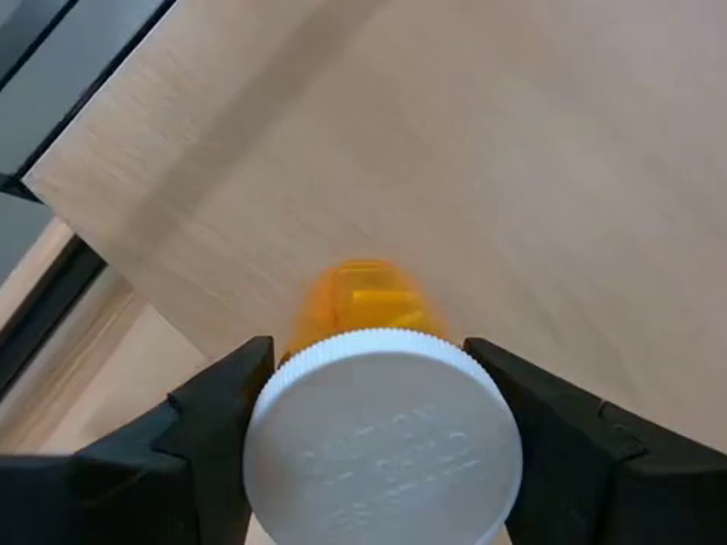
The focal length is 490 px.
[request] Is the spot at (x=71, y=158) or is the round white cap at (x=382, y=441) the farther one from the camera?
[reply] the spot at (x=71, y=158)
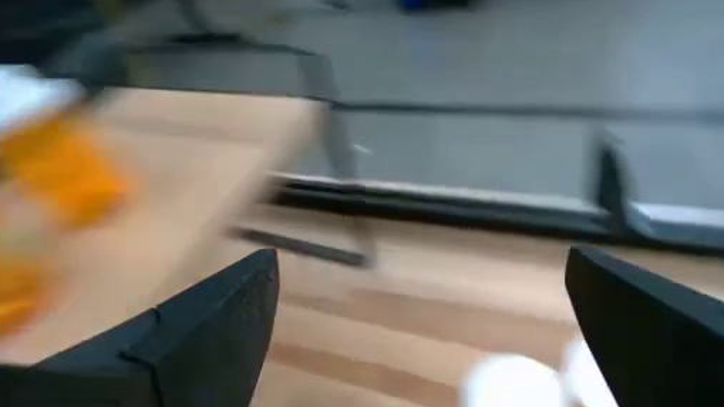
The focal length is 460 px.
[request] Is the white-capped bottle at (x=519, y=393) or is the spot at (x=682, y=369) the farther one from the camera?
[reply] the white-capped bottle at (x=519, y=393)
